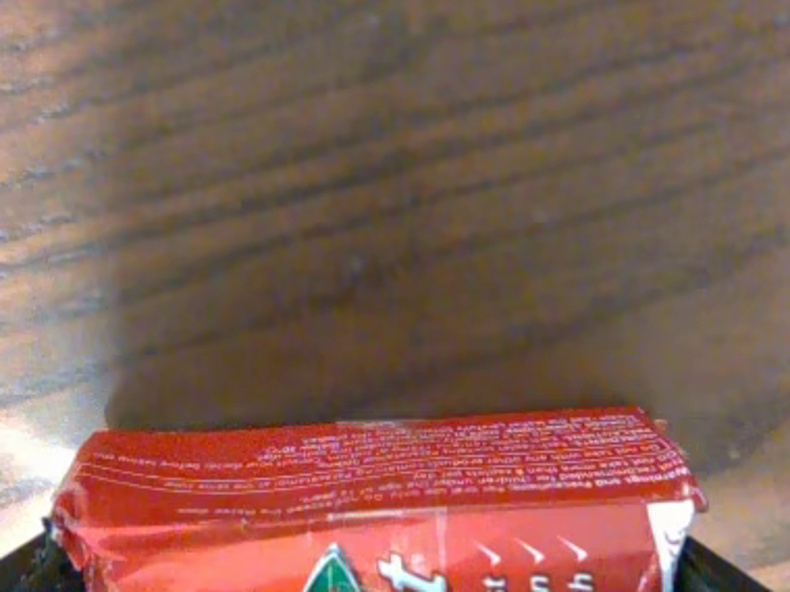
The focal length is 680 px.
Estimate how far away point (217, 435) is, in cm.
10.2
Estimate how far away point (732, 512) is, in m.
0.113
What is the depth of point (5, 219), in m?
0.104
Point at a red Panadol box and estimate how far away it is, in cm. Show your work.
Position in the image: (404, 561)
Edge pixels: (74, 560), (677, 555)
Size in the image = sqrt((677 - 74)^2 + (560 - 555)^2) = 603 px
True size: about 7.2 cm
Distance = focal length * true size / size in the image = 680 * 7.2 / 603 = 8.1 cm
